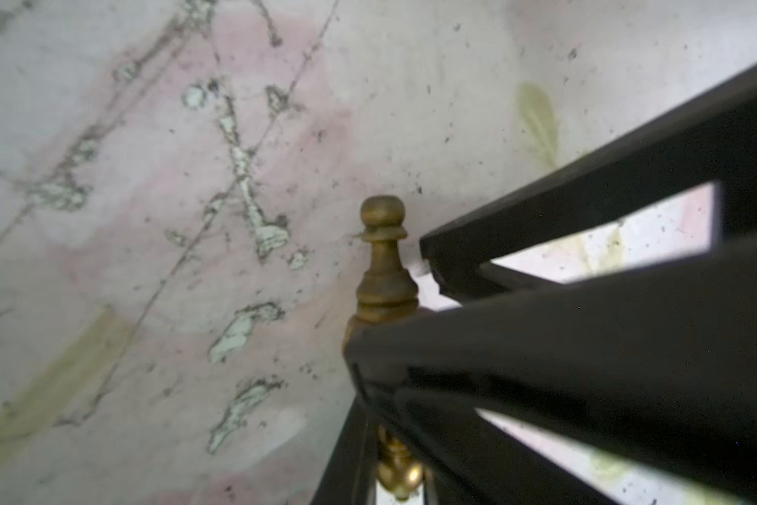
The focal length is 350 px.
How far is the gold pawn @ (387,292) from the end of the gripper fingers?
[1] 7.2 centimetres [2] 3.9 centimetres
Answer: [2]
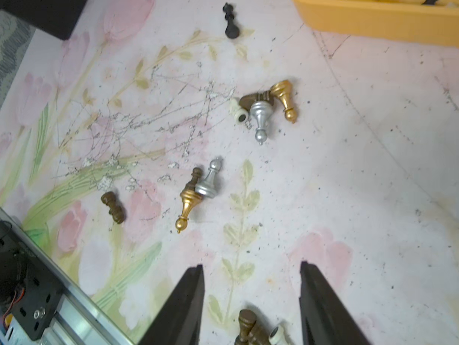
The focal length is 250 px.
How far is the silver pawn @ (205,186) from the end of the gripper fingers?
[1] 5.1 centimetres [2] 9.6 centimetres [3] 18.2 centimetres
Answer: [3]
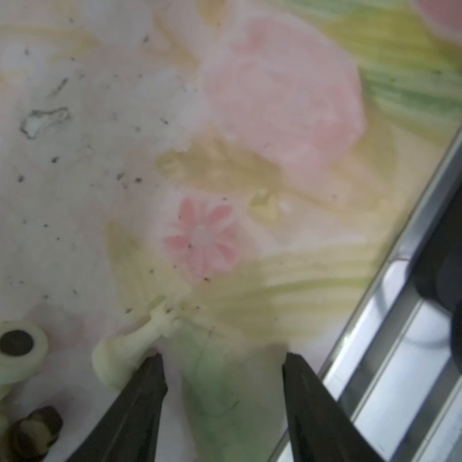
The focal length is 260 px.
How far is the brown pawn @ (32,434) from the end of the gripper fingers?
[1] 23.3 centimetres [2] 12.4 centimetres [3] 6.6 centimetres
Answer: [3]
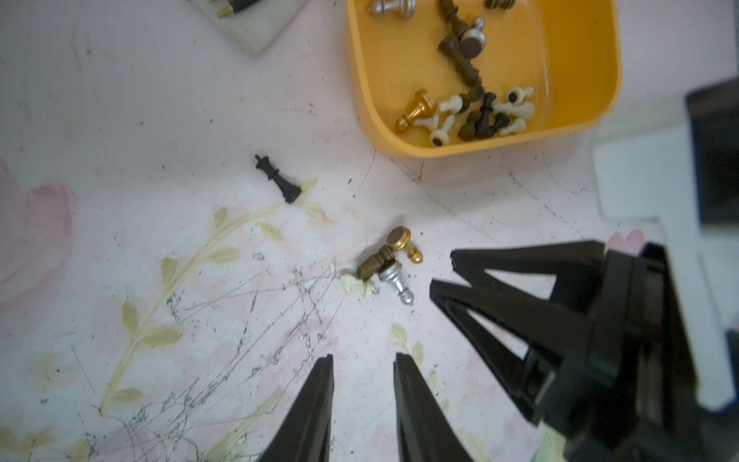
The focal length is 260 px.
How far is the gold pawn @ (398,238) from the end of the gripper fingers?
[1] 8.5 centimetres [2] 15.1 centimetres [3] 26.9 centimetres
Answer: [2]
